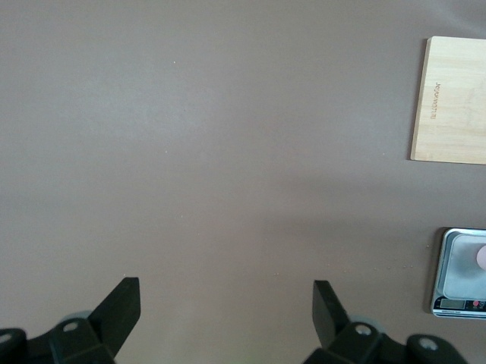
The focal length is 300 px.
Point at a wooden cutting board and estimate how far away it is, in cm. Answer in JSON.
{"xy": [449, 133], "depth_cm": 60.0}
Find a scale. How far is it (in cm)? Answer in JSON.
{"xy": [459, 288], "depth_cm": 61.6}
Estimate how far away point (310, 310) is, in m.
0.66
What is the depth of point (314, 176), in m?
0.61
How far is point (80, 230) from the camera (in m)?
0.62
